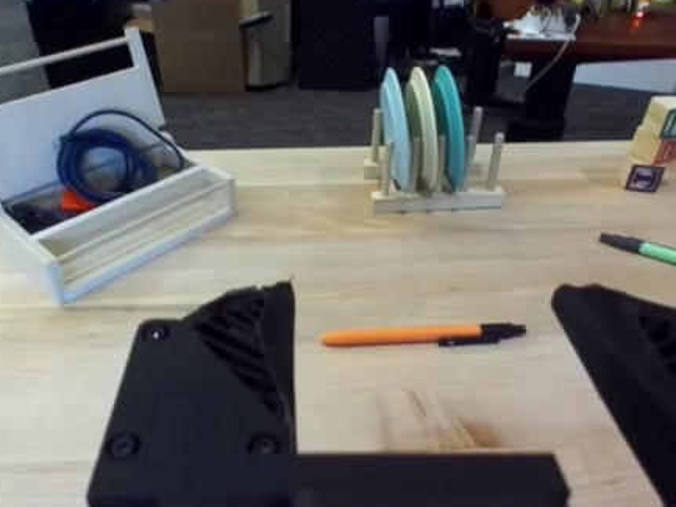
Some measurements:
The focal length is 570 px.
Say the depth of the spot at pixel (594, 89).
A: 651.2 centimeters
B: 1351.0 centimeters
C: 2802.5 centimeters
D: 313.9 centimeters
D
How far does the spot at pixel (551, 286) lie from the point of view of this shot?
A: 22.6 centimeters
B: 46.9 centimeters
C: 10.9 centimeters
B
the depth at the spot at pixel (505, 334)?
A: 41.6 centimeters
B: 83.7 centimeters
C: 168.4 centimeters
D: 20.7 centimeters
A
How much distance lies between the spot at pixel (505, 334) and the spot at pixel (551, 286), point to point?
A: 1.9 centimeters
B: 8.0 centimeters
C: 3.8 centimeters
B
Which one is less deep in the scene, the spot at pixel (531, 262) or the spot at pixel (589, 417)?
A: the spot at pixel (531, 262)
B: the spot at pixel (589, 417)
B
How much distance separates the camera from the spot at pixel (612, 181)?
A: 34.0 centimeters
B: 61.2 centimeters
B
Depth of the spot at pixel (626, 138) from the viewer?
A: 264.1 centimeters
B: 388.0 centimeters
A
